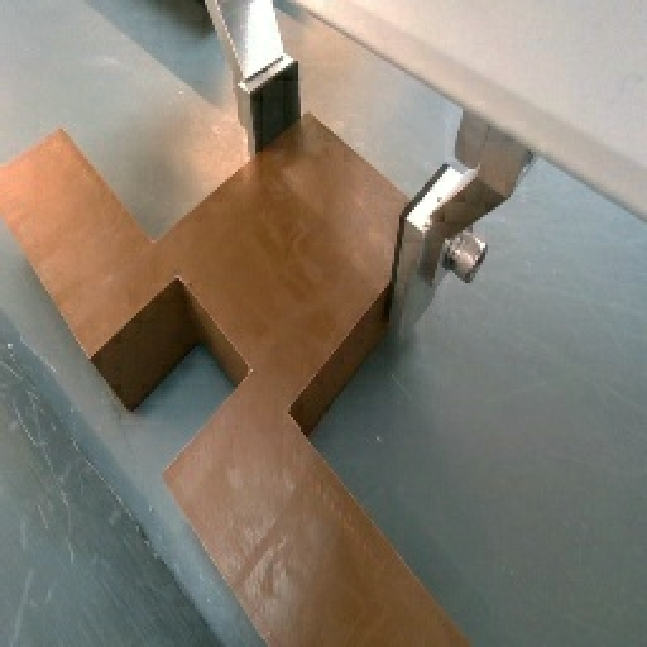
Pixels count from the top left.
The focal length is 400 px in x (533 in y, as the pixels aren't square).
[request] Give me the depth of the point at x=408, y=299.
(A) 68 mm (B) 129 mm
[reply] B
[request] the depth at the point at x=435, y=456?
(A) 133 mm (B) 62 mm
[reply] A
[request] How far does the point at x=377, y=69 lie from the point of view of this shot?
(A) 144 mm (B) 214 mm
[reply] B
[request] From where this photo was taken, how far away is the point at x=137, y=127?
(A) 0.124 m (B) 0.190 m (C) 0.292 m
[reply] B
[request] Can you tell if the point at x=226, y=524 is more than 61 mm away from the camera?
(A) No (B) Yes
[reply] B
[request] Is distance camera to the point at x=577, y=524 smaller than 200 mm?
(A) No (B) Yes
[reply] B
